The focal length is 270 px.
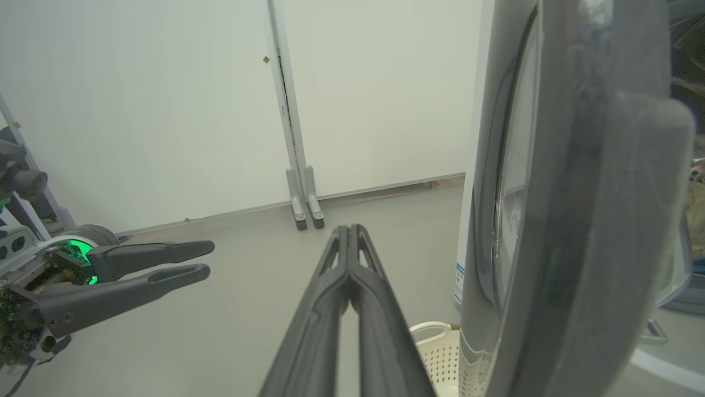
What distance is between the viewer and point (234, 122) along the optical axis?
1086 millimetres

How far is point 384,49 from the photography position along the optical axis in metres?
1.067

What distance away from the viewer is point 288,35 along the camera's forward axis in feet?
3.241

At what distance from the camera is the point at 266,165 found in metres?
1.183

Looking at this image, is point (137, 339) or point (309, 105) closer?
point (137, 339)

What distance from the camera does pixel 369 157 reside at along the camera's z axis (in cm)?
125.5

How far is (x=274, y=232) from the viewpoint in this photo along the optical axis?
109.8cm

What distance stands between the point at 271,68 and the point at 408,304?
0.955 m

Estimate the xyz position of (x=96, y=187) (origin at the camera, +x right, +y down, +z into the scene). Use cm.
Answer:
(-103.4, -4.2, 107.9)

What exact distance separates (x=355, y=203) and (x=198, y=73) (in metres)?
0.835

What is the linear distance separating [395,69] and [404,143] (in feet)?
1.060

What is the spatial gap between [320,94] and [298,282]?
2.381ft

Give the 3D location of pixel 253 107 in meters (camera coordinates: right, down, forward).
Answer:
(-0.385, -0.356, 1.077)

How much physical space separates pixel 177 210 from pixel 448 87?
1.310 m

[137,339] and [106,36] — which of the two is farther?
[106,36]

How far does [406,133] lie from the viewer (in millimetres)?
1242

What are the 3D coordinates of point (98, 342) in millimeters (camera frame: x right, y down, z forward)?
(-622, 359, 643)

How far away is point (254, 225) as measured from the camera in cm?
115.3

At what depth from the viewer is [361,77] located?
3.593 ft

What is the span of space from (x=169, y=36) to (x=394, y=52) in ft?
2.695
